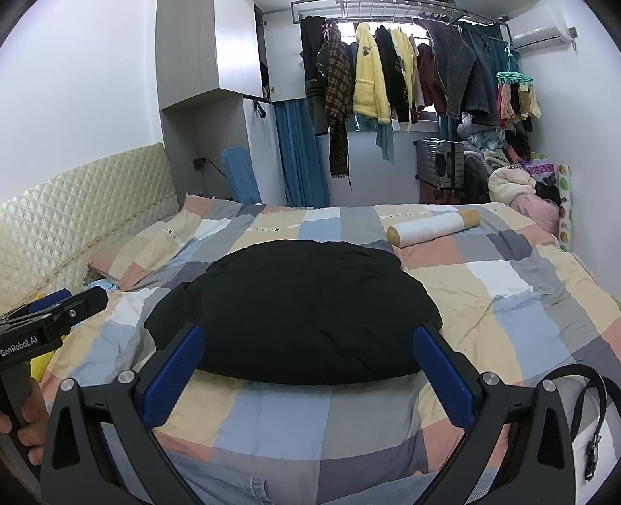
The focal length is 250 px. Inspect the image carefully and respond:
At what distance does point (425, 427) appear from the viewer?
25.9 centimetres

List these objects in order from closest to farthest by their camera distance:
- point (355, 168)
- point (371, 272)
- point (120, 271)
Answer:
point (371, 272), point (120, 271), point (355, 168)

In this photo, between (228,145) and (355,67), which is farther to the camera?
(228,145)

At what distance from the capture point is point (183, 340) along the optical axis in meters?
0.091

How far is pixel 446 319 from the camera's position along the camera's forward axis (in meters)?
0.448

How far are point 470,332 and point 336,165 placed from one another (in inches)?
57.85

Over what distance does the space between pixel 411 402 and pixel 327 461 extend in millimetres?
155

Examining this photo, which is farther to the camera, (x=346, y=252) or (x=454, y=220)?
(x=454, y=220)

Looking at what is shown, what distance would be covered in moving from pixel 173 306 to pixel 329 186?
2.304 m

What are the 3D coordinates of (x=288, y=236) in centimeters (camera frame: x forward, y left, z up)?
(95.3, 8.5, 6.3)

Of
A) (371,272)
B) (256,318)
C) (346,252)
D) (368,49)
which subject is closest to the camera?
(256,318)

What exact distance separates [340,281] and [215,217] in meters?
0.981

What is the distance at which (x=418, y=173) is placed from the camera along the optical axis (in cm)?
227.8

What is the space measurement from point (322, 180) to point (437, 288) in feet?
6.792

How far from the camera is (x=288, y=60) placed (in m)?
1.804

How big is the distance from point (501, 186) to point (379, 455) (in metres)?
1.973

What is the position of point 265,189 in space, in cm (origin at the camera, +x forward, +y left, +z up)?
(193.3, 36.0, 50.9)

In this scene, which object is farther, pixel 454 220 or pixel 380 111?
pixel 380 111

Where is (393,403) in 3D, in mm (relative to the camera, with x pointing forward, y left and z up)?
(315, -129, -232)

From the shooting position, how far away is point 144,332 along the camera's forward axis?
1.565ft

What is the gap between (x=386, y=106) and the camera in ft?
3.939

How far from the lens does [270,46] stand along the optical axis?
1736 millimetres

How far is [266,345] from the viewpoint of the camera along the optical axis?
34.8 cm
